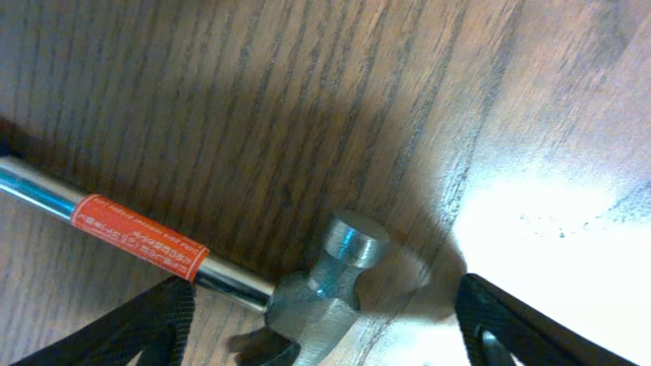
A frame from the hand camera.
sensor-to-small hammer at (308,305) distance (inches) ... 3.3
